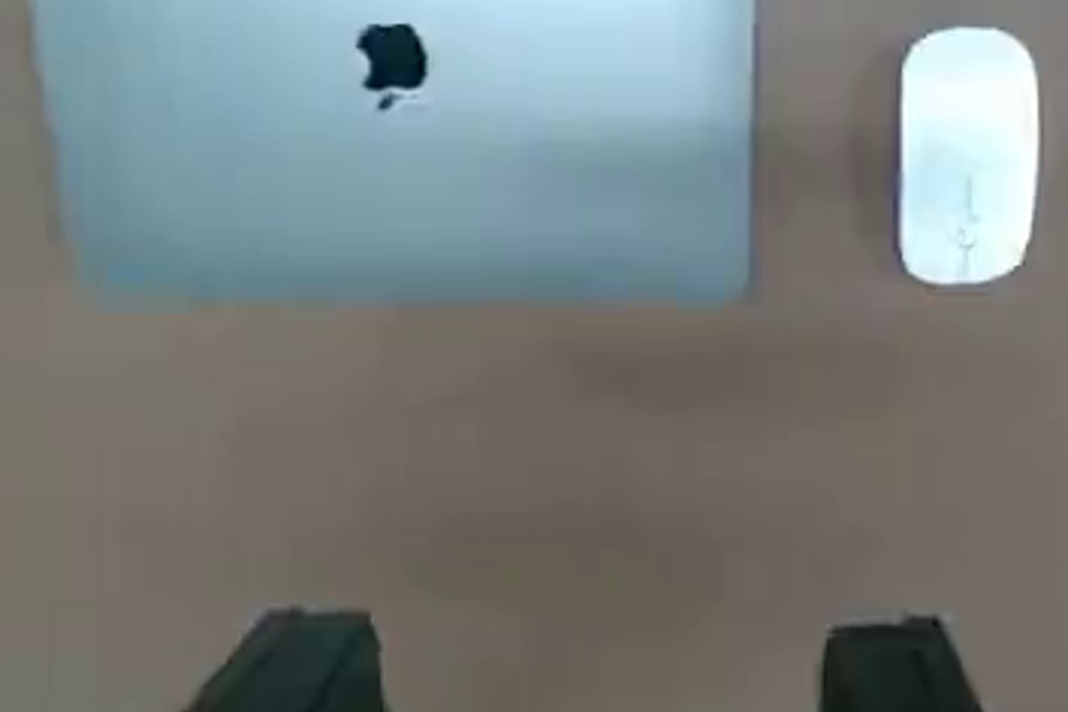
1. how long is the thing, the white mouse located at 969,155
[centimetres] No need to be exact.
11 centimetres.
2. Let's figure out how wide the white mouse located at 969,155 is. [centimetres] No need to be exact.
Around 6 centimetres across.
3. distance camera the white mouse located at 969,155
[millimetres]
About 502 millimetres from the camera.
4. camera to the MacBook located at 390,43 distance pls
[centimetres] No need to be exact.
Roughly 49 centimetres from the viewpoint.
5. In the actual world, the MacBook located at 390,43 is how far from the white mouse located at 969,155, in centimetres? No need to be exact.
Roughly 25 centimetres.
